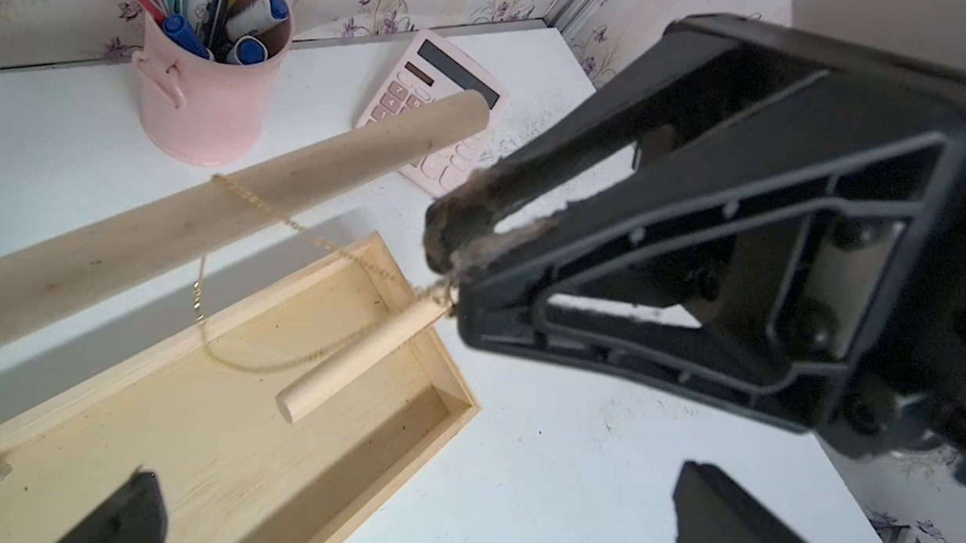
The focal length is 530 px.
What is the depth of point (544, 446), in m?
0.440
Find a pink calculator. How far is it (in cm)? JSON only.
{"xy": [434, 71], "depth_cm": 54.4}
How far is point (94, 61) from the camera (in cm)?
42.9
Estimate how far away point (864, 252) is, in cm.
9.2
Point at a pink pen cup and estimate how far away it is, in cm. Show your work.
Position in the image: (206, 100)
Edge pixels: (142, 91), (271, 89)
Span in the image = √((271 - 142)² + (91 - 89)²) = 129 px
True span ≈ 8.7 cm
Distance from the camera = focal length × true span / span in the image = 530 × 8.7 / 129 = 35.7 cm
